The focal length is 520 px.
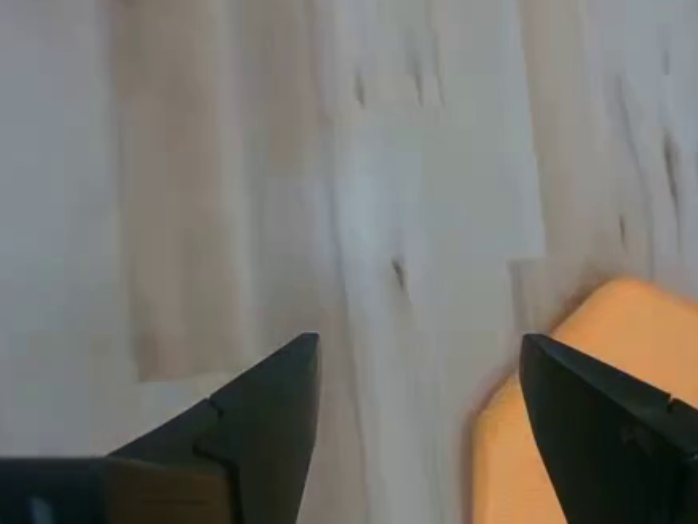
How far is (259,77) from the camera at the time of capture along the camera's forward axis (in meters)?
0.199

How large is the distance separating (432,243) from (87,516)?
0.187 meters

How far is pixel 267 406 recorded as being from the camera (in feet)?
0.236

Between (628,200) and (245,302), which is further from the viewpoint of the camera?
(628,200)

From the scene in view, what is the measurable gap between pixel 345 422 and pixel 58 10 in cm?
18.0

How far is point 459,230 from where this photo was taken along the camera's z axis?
8.59 inches

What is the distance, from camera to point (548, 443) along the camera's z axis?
3.60 inches

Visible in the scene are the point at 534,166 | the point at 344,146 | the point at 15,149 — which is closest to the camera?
the point at 15,149

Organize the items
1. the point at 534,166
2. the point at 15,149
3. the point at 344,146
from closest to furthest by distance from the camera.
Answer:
the point at 15,149 → the point at 344,146 → the point at 534,166

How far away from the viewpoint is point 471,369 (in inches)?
8.54

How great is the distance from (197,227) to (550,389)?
140mm

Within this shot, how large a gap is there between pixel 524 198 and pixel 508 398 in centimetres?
8.8

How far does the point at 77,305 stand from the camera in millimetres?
179

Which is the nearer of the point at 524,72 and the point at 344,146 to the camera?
the point at 344,146

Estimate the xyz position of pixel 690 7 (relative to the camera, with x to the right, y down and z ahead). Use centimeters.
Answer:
(17.8, -13.2, 25.9)

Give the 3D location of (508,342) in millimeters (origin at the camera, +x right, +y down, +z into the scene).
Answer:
(70, 35, 222)

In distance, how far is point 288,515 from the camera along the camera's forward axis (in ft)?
0.269

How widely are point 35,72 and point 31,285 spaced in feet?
0.235

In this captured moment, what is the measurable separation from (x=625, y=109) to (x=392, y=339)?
0.161 meters

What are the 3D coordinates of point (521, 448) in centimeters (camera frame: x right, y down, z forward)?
(7.4, 8.0, 21.8)

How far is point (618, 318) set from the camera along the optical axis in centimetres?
22.3

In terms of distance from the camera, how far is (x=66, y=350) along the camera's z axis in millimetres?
178
